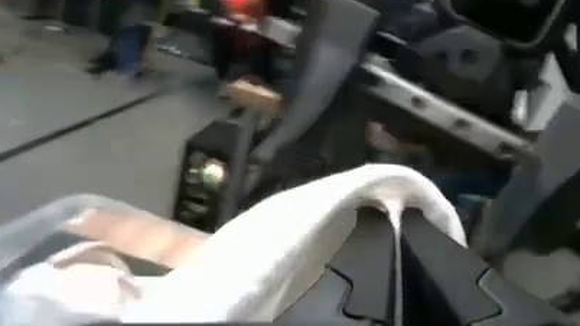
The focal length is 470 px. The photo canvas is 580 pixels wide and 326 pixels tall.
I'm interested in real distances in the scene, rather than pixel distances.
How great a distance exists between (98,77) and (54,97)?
683mm

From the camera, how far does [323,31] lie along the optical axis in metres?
0.19

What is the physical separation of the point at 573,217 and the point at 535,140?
3.3 centimetres

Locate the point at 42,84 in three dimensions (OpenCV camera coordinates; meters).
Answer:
(-1.789, -0.579, 3.624)

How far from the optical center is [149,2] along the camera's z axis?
3.72 meters

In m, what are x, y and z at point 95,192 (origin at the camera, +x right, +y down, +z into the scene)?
(-0.949, 0.144, 2.446)

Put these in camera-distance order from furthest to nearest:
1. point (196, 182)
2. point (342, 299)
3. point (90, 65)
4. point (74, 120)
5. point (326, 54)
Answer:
point (90, 65), point (74, 120), point (196, 182), point (326, 54), point (342, 299)

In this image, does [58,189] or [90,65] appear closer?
[58,189]

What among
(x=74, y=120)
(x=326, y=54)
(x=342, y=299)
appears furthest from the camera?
(x=74, y=120)

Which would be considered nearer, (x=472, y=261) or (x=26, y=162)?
(x=472, y=261)

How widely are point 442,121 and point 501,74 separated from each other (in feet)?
0.11

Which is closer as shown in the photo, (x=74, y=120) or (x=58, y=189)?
(x=58, y=189)

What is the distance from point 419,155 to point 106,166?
2731 mm

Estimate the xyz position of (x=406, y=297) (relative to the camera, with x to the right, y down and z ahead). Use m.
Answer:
(0.022, 0.025, 0.087)

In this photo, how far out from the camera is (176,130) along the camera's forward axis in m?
3.42

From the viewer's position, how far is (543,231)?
0.17 m

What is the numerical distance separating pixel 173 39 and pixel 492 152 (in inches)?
182.69

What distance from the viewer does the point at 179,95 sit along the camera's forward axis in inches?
163.28

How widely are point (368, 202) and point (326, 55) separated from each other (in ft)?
0.33

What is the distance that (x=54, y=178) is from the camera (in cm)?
249.4

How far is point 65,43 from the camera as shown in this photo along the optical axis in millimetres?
4708

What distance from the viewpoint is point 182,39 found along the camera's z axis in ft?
14.84

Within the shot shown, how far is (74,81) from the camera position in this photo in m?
3.86
